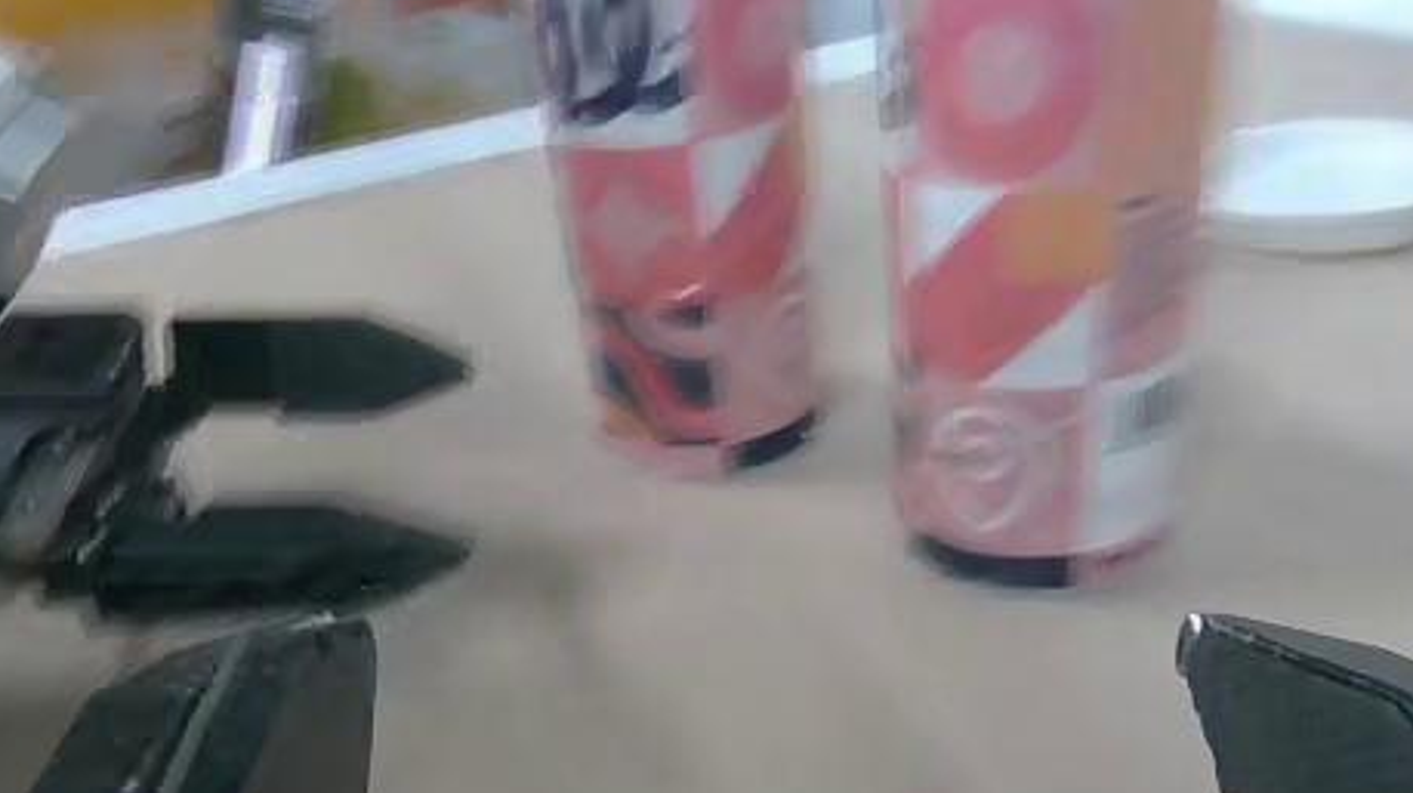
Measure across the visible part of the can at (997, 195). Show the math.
True size ≈ 6.1 cm
Edges: (882, 183), (1195, 218)
Apparent size = √((1195 - 882)² + (218 - 183)²) = 315 px
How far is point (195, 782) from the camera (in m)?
0.067
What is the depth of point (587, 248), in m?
0.315
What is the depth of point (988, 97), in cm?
21.9
